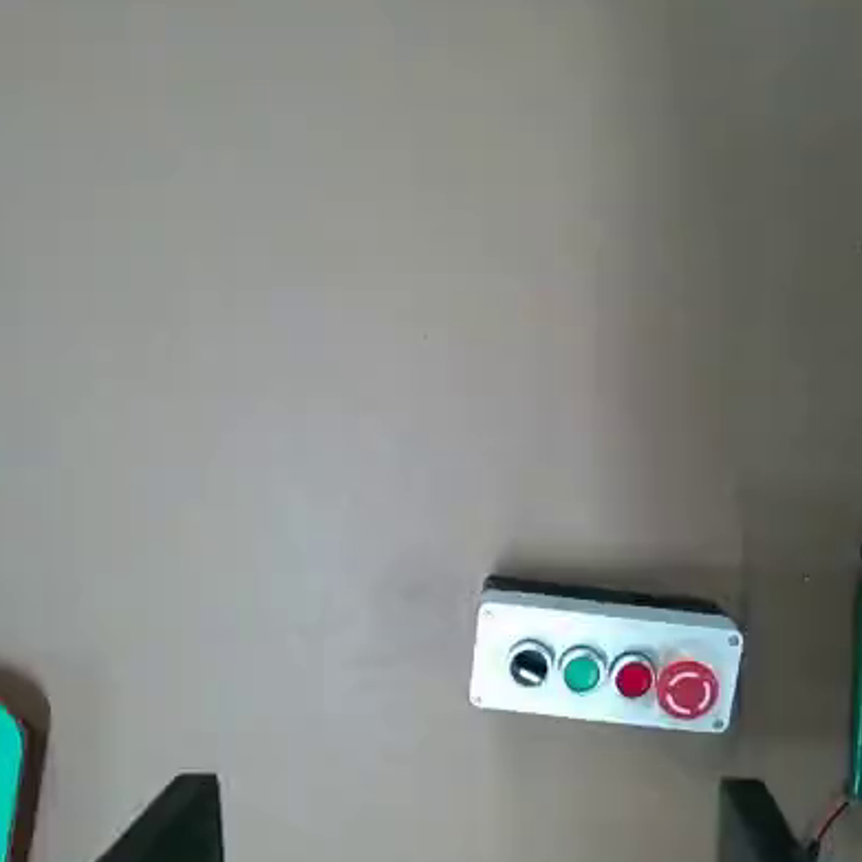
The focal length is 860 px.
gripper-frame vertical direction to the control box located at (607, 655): down
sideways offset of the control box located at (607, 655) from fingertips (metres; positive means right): 0.056
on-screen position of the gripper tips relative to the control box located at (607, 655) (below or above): below
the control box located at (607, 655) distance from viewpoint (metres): 0.545
